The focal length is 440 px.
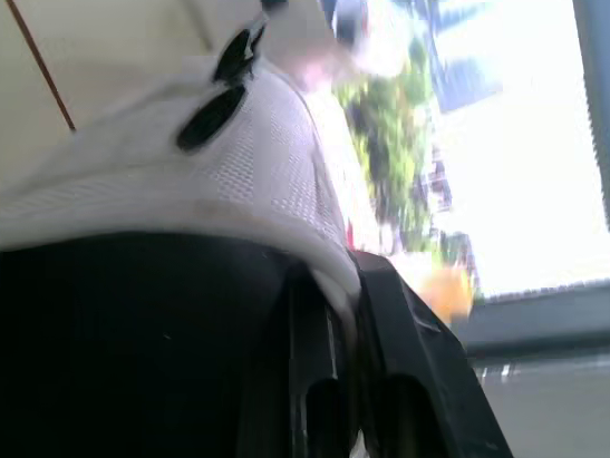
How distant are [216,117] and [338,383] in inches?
2.06

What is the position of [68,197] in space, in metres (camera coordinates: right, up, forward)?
(-0.038, 0.005, 0.069)

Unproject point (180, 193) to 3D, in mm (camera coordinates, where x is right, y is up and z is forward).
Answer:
(-19, 5, 64)

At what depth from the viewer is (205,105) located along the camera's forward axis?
8.8 cm

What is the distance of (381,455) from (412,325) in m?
0.019

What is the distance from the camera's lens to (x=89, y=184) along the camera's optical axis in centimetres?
7.1

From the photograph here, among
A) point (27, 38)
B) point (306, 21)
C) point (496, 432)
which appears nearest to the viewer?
point (496, 432)

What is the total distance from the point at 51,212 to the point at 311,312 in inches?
1.74

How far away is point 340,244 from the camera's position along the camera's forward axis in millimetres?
72

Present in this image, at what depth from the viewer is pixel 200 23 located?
0.318 m

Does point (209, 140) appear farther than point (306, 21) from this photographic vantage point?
No

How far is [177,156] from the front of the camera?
0.072 metres

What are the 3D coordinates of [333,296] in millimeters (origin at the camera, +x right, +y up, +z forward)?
(5, -11, 72)

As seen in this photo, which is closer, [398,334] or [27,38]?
[398,334]

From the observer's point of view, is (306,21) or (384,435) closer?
(384,435)

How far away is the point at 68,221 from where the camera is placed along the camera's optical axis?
0.066 metres

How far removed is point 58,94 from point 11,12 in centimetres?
3.4

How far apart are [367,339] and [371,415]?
0.011 metres

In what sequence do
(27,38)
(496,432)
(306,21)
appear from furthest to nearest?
(306,21)
(27,38)
(496,432)

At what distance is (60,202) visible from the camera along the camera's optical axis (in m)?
0.069

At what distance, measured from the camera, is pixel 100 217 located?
0.212 ft

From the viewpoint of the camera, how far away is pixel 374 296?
0.236 feet

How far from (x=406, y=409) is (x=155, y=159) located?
0.055m
